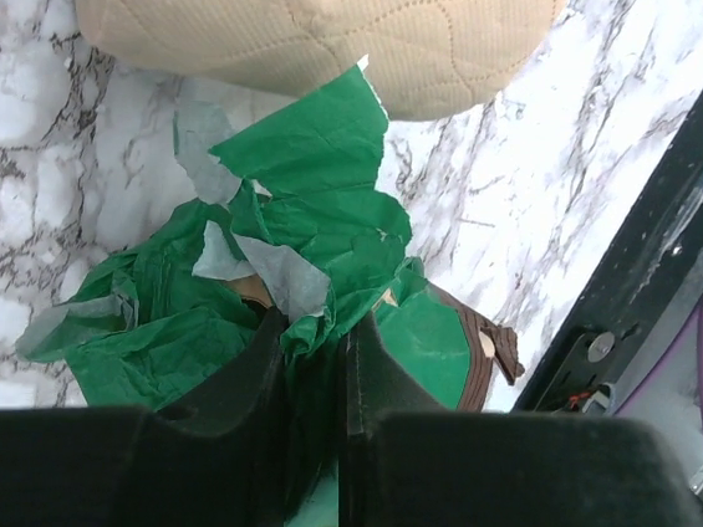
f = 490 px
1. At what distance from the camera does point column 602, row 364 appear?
43.8 cm
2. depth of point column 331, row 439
11.2 cm
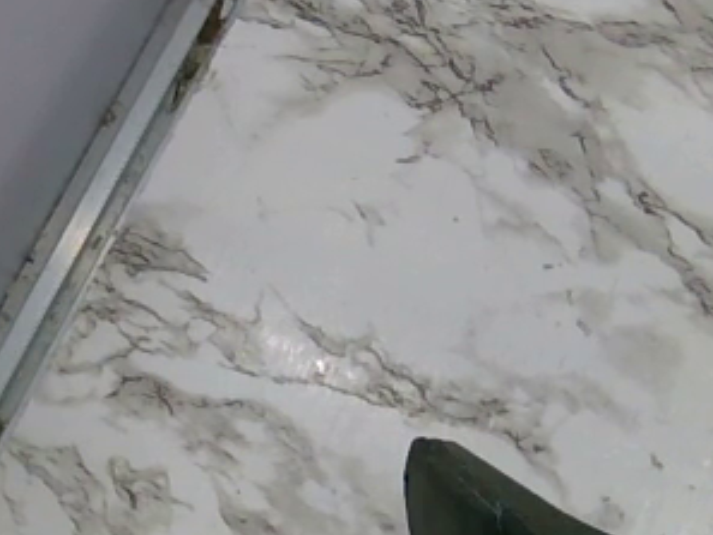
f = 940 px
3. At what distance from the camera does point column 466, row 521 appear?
11.8 cm
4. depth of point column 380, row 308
36.1 cm
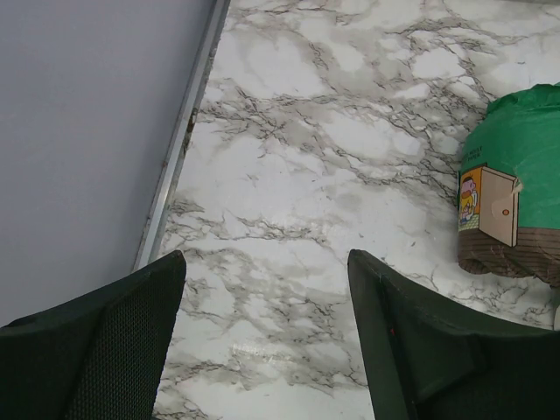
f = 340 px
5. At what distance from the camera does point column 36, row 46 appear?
22.7 cm
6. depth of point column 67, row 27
24.7 cm
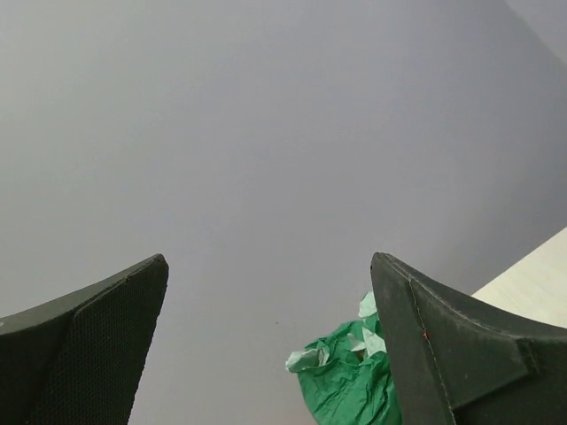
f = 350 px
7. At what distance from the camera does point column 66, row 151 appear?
49.7 cm
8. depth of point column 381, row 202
57.0 cm
